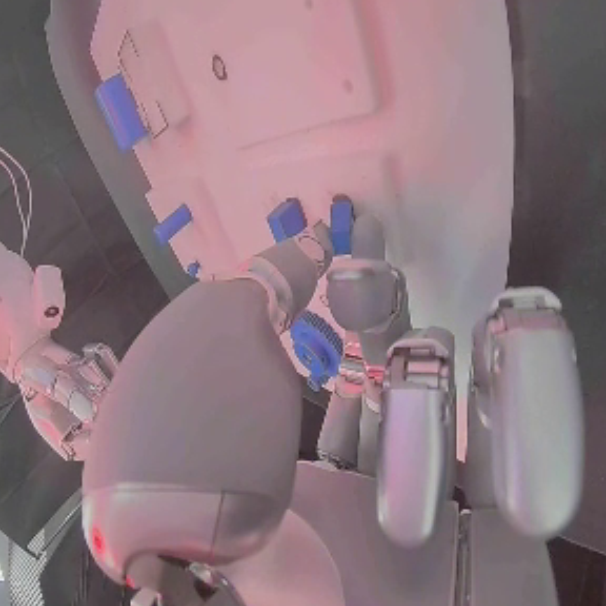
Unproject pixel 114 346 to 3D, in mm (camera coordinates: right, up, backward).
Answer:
(-874, -159, -1148)

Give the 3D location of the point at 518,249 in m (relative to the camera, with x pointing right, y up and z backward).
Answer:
(0.091, 0.018, -0.099)

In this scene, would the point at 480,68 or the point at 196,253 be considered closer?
the point at 480,68

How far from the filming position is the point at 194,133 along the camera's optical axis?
0.20 meters

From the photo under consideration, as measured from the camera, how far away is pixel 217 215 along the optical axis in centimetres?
24.9

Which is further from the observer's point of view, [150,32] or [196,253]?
[196,253]

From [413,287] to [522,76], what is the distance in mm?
98

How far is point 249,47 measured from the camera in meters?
0.12

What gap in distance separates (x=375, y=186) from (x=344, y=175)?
0.056 feet

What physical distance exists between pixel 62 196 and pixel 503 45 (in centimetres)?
123.4

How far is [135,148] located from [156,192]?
0.07m

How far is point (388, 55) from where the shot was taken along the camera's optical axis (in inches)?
3.48

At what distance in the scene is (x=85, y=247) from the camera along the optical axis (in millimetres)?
932

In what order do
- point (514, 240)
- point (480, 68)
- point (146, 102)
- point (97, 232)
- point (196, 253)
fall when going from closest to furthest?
point (480, 68) → point (514, 240) → point (146, 102) → point (196, 253) → point (97, 232)

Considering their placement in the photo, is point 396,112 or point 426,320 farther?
point 426,320

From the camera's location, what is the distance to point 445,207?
0.359 ft

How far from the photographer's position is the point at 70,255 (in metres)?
0.89

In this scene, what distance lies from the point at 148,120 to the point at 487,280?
0.26 metres

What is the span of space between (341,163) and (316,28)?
4.9 cm

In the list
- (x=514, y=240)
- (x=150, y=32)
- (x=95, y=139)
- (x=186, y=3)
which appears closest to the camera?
(x=514, y=240)

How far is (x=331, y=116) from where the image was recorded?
4.46 inches

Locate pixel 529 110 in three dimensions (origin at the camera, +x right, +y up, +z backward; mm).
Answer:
(77, 53, -70)

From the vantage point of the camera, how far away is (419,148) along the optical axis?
0.10m
